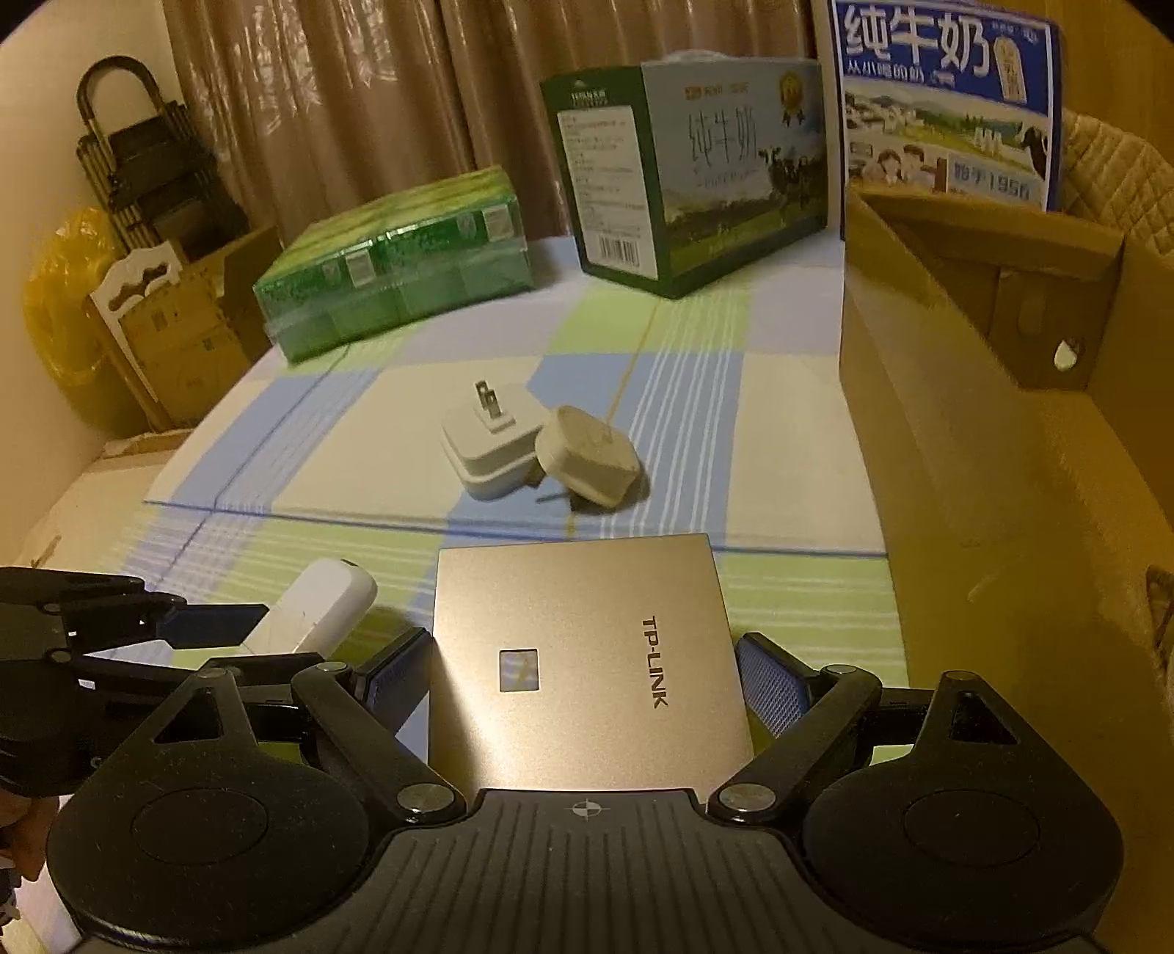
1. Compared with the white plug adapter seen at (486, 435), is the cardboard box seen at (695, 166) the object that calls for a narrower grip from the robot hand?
No.
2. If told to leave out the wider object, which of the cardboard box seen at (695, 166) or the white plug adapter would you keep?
The white plug adapter.
